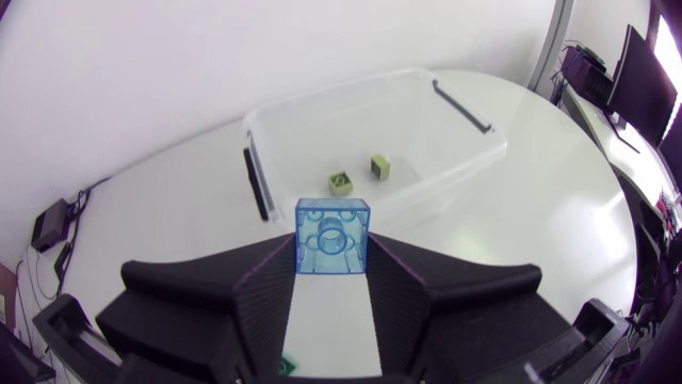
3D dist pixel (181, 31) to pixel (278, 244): 50.0 cm
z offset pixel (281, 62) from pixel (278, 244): 43.3 cm
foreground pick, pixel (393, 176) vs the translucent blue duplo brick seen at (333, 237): the translucent blue duplo brick seen at (333, 237)
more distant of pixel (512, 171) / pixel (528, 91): pixel (528, 91)
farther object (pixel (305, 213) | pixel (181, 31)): pixel (181, 31)
